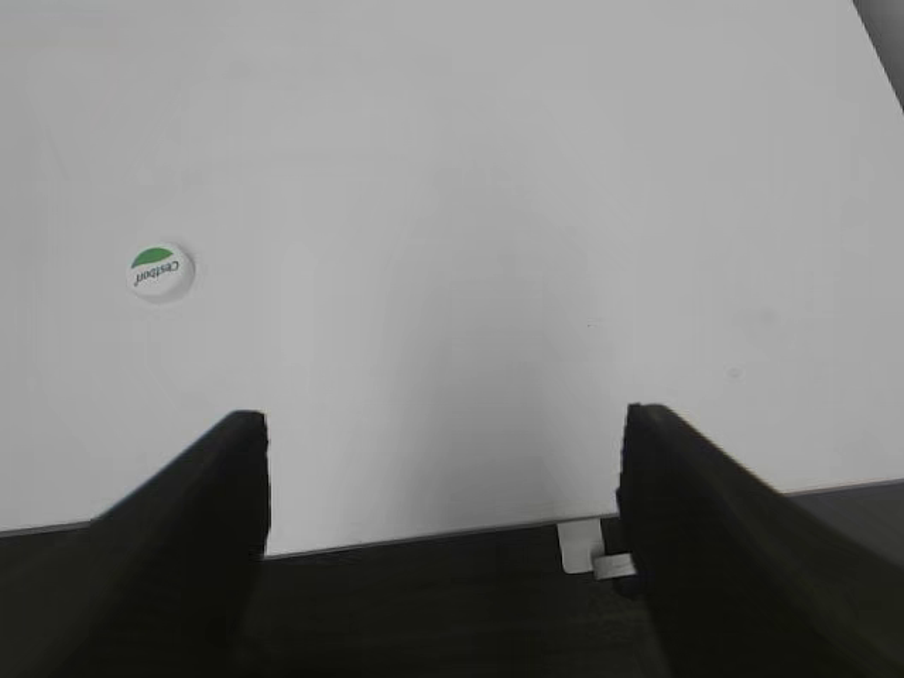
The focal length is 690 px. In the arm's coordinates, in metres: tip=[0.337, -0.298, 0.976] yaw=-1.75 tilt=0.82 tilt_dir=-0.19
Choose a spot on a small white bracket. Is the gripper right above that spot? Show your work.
Small white bracket: at (585, 545)
Going straight down, the gripper lands at: (432, 546)
Offset right in the picture ≈ 0.078 m
Offset up in the picture ≈ 0.002 m
Picture right, in the arm's axes = (cos(yaw), sin(yaw)) = (cos(-1.75), sin(-1.75)) = (-0.178, -0.984)
Picture up, in the arm's axes = (-sin(yaw), cos(yaw)) = (0.984, -0.178)
Move = offset right * picture right + offset up * picture up = 0.078 * (-0.178, -0.984) + 0.002 * (0.984, -0.178) = (-0.012, -0.077) m
Target = tip + move = (0.337, -0.298) + (-0.012, -0.077) = (0.325, -0.375) m
Distance to move = sqrt((-0.012)^2 + (-0.077)^2) = 0.078 m
Lined up (within 0.02 m)? 0.078 >= 0.02, so no
